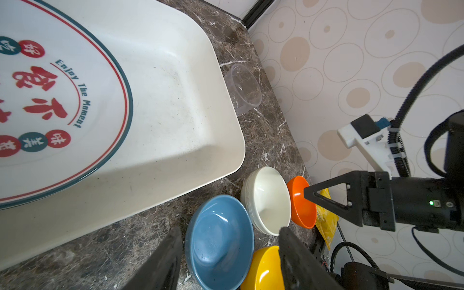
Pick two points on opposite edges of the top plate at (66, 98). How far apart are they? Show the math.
True span ≈ 18.2 cm
Edges: (66, 15), (66, 187)
Span in the image = 187 - 15 = 172 px
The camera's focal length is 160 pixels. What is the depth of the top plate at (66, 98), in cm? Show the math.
Depth = focal length · true span / span in the image = 160 · 18.2 / 172 = 16.9 cm
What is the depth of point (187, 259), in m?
0.201
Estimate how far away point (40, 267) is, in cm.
14.7
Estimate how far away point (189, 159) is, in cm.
27.7
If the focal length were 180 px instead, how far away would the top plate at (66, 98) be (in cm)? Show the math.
Depth = focal length · true span / span in the image = 180 · 18.2 / 172 = 19.0 cm
